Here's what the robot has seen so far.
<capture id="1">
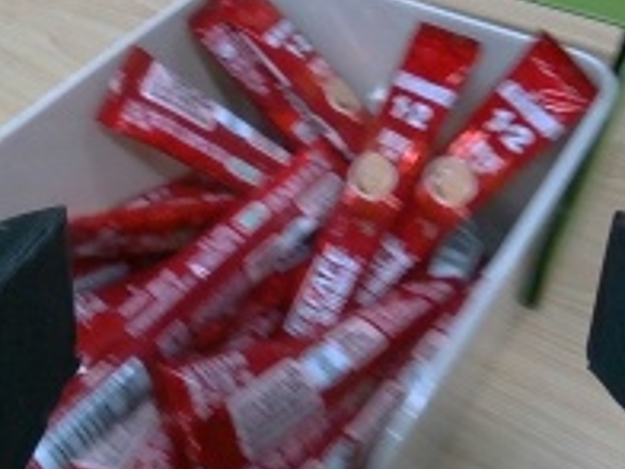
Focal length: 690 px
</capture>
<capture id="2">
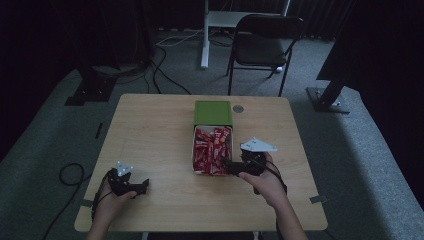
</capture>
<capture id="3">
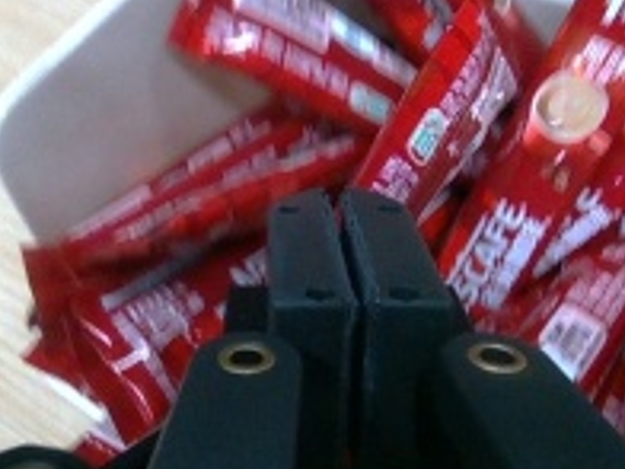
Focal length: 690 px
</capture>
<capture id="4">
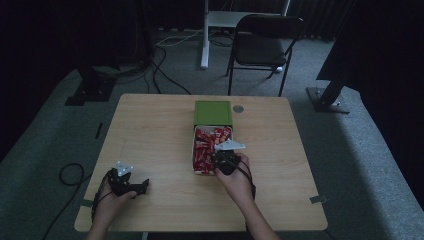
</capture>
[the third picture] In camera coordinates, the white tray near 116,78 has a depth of 13.9 cm.
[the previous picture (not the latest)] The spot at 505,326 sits 15.9 cm from the camera.
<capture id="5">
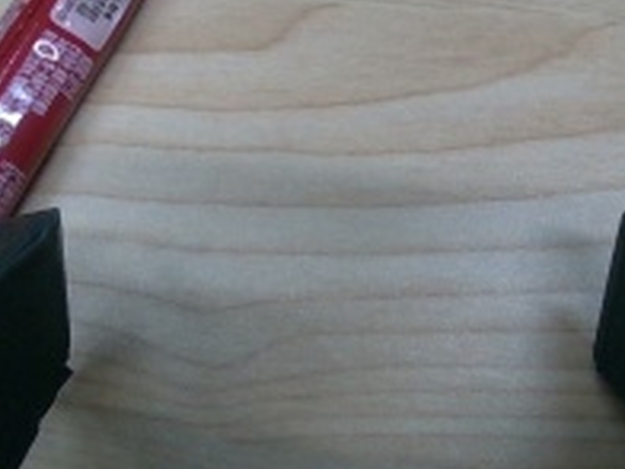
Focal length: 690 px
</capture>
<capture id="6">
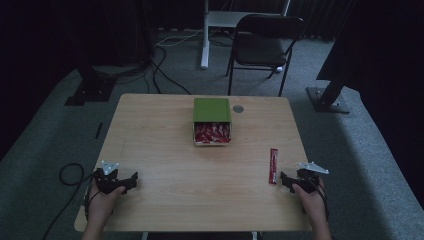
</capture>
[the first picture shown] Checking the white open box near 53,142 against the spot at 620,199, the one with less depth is the white open box near 53,142.
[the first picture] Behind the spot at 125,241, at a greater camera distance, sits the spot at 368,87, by 4.3 cm.
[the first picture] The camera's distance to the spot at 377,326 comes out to 19.7 cm.
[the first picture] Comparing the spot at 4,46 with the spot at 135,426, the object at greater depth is the spot at 4,46.
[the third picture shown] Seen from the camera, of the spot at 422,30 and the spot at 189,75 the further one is the spot at 422,30.
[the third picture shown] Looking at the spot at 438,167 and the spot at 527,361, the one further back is the spot at 438,167.
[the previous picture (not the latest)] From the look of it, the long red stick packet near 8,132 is 11.0 cm from the camera.
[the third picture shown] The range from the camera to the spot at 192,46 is 14.4 cm.
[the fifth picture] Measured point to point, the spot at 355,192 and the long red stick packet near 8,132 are 5.8 cm apart.
